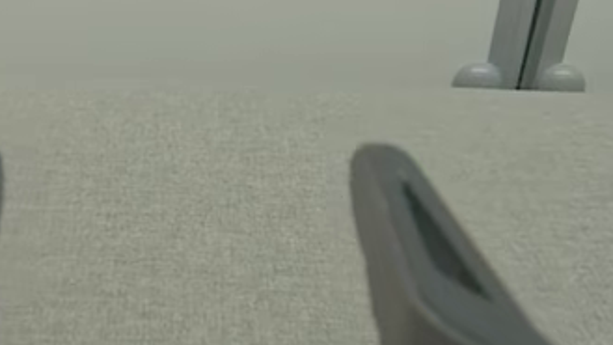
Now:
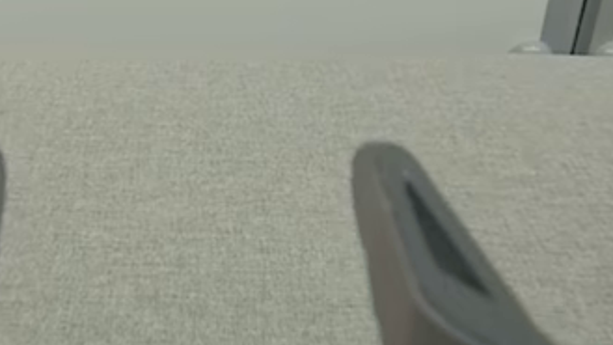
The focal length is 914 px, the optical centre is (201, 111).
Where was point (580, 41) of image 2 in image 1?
[528, 63]
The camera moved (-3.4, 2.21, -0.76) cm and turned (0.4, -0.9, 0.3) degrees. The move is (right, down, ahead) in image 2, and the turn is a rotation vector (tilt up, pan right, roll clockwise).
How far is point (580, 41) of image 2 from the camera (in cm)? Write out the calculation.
Same point in image 1: (528, 63)
Lens distortion: small
Without the rotation = (528, 63) rotated by (-0.4, 0.9, -0.3) degrees = (544, 67)
Parallax in x = 544 - 580 = -36 px
Pixels from centre = 544 - 201 = 343 px
Depth = (focal length * move right - pixels from centre * move ahead) / parallax = (914 * (-3.4) - 343 * (-0.76)) / (-36) = (-3107.6 - (-260.68)) / (-36) = -2846.92 / (-36) = 79.1 cm
